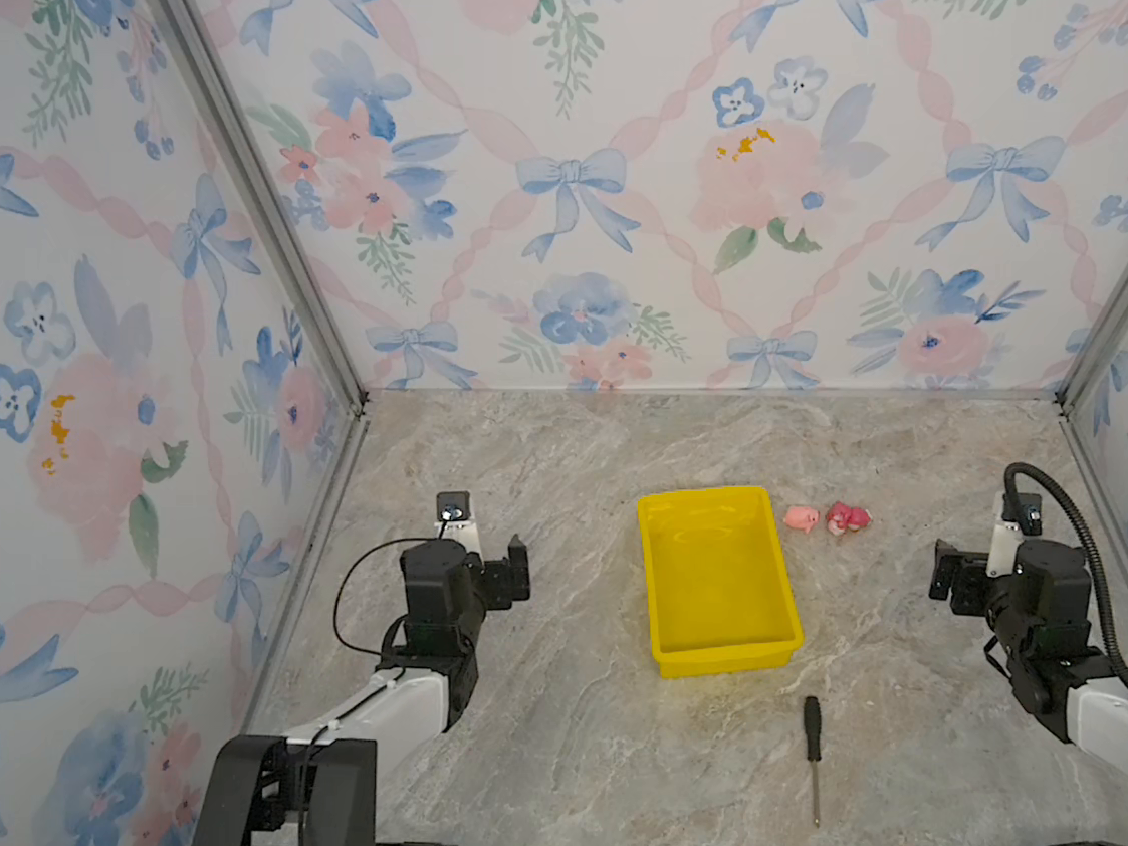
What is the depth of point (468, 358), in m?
1.209
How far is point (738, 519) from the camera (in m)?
1.062
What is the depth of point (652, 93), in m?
0.900
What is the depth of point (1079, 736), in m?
0.619
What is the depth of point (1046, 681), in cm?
65.7
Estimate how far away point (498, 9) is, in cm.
82.7
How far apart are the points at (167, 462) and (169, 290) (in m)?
0.192
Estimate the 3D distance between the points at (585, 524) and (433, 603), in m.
0.393
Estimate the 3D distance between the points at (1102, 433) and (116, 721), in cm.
134.3
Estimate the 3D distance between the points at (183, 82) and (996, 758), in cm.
119.7
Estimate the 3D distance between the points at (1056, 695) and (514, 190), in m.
0.853
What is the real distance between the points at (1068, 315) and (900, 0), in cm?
55.0
